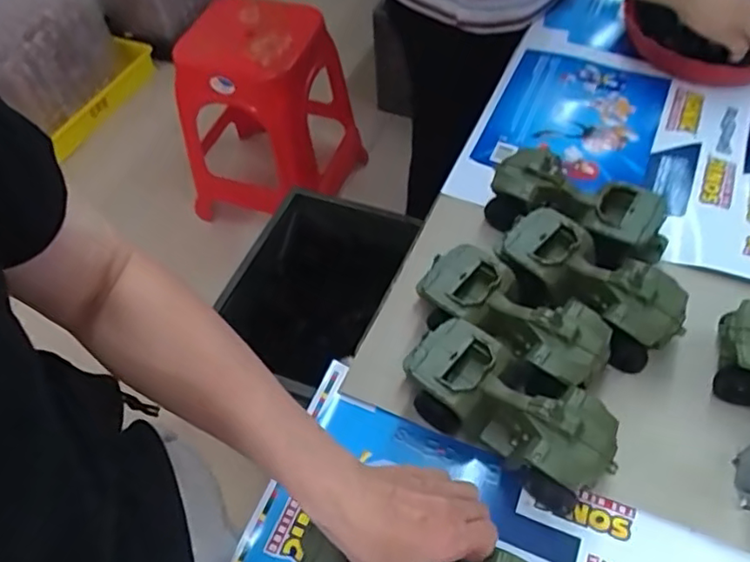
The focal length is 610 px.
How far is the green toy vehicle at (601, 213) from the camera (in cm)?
65.6
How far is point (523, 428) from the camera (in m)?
0.489
